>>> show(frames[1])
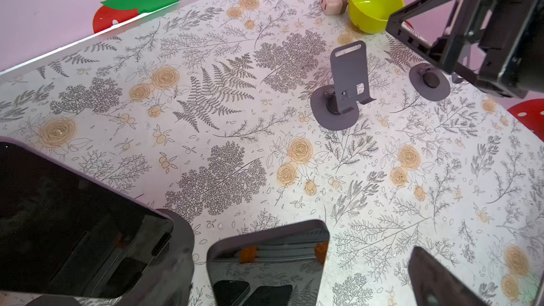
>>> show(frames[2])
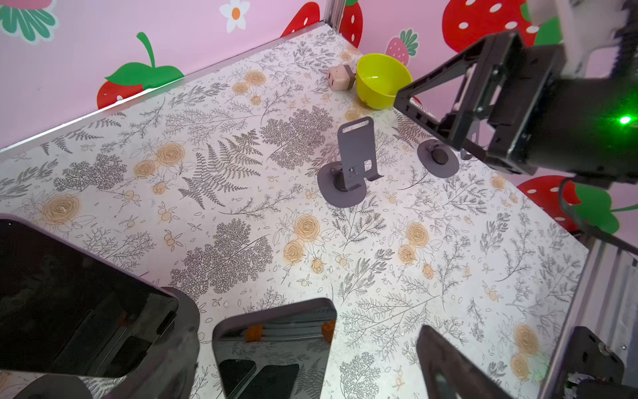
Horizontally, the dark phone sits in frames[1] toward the left.
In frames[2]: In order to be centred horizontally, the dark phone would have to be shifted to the right.
